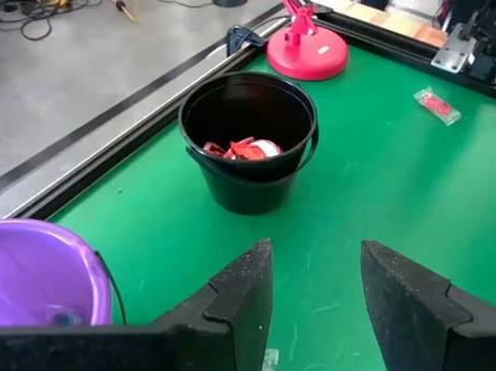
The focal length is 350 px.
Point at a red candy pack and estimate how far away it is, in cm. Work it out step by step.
Pixel: (429, 100)
Endpoints: (420, 91), (455, 120)
Apparent size = √((455 - 420)² + (120 - 91)²) = 45 px
Actual size ≈ 8.0 cm
Distance from the camera = focal length · actual size / apparent size = 350 · 8.0 / 45 = 62.2 cm
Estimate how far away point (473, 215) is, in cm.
44.5
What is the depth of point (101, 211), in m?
0.417
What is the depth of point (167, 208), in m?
0.425
